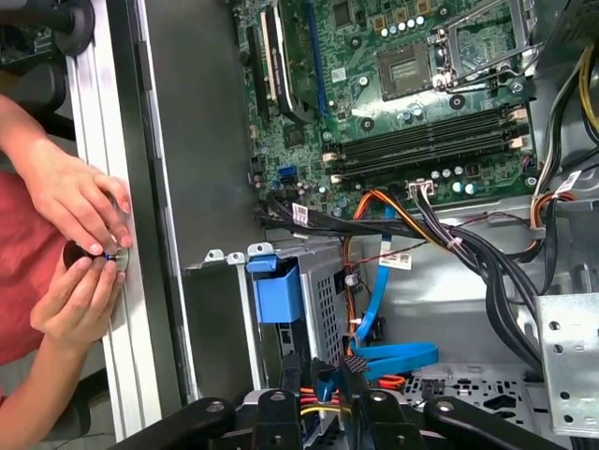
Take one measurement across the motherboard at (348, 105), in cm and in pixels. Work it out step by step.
True size ≈ 25.0 cm
Edges: (248, 111), (529, 95)
Size in pixels = √((529 − 248)² + (111 − 95)²) = 281 px
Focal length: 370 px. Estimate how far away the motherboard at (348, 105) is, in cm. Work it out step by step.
Distance from the camera = focal length × true size ÷ size in pixels = 370 × 25.0 ÷ 281 = 32.9 cm
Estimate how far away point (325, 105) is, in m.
0.339
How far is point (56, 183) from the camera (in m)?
0.461
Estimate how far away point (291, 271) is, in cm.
22.4
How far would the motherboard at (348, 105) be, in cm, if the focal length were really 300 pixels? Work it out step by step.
Distance from the camera = focal length × true size ÷ size in pixels = 300 × 25.0 ÷ 281 = 26.7 cm
